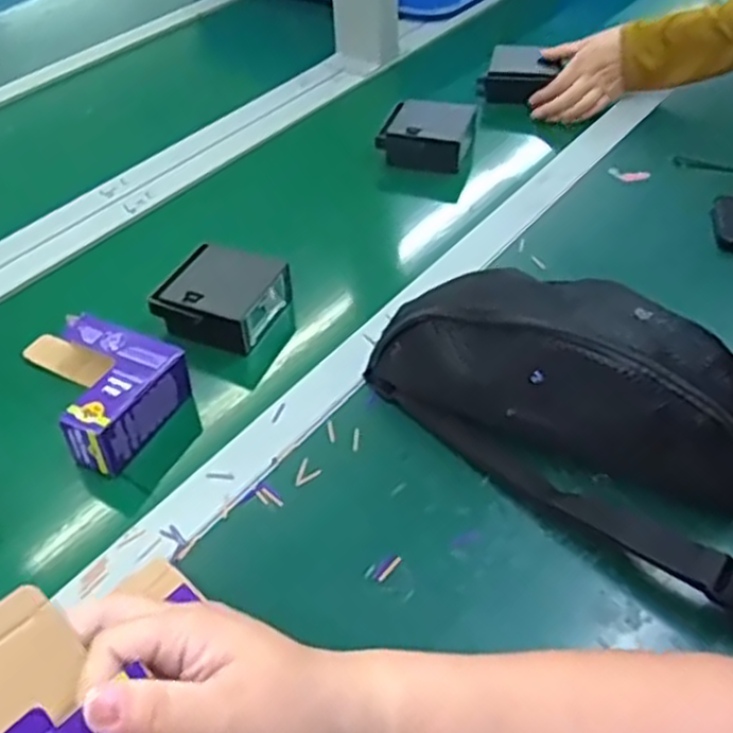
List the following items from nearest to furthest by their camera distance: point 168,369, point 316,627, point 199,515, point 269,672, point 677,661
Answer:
point 269,672
point 677,661
point 316,627
point 199,515
point 168,369

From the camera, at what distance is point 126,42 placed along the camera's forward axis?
3.999 ft

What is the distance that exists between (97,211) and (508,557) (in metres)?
0.562

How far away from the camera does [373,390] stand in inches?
24.70

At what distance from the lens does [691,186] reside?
81.6cm

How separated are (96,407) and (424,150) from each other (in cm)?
45.5

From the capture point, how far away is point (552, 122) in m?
0.947

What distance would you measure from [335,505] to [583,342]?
193mm

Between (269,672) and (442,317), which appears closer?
(269,672)

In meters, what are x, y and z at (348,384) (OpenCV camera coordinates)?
(-0.015, 0.013, 0.639)

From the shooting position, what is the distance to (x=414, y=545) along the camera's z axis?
0.532 m

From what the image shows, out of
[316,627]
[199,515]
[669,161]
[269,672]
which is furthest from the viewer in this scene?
[669,161]

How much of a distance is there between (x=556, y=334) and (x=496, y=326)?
0.041 metres

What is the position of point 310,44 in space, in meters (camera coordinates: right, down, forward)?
(-0.093, -0.534, 1.304)

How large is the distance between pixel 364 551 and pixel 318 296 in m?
0.975

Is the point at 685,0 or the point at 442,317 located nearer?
the point at 442,317

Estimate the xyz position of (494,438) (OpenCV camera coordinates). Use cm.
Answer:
(8.8, 4.9, 58.3)

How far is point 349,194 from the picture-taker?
4.541ft

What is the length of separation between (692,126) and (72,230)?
67.2 cm

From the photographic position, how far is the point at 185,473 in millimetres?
599

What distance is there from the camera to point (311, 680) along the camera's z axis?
0.352 metres

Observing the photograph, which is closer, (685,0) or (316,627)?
(316,627)

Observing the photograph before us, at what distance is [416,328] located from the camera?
1.926 feet
